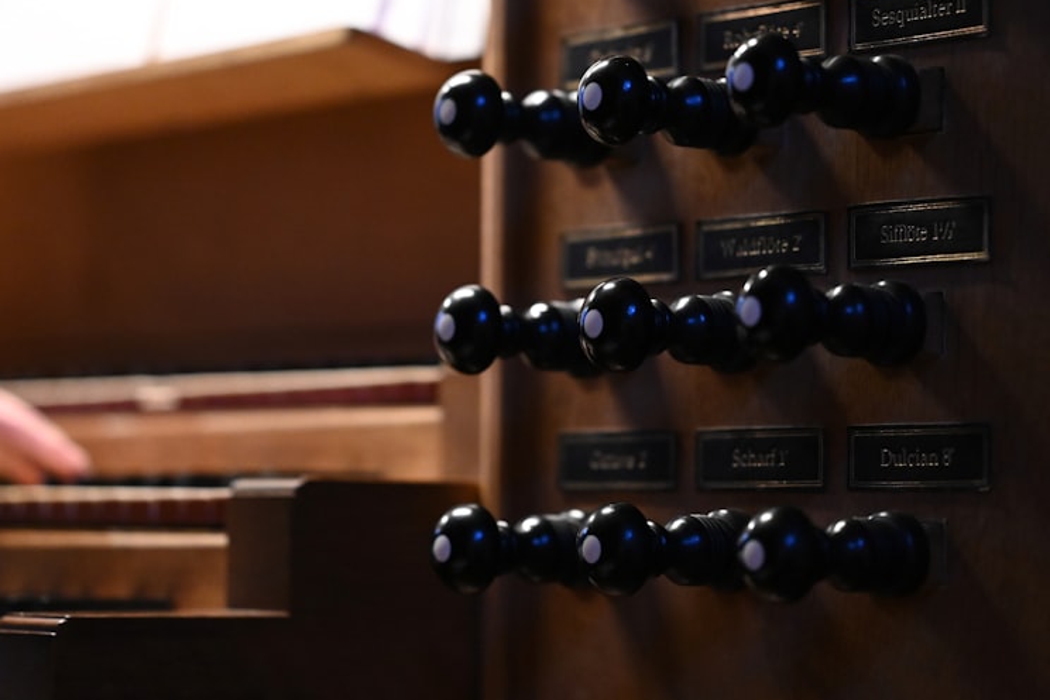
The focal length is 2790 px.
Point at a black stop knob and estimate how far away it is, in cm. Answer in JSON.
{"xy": [822, 88], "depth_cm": 99.7}
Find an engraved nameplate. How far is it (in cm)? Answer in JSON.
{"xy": [920, 232], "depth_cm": 101.4}
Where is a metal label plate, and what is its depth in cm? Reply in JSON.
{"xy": [922, 456], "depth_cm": 100.3}
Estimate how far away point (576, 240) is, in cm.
112.8
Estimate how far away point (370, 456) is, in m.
1.257
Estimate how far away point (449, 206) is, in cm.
147.1
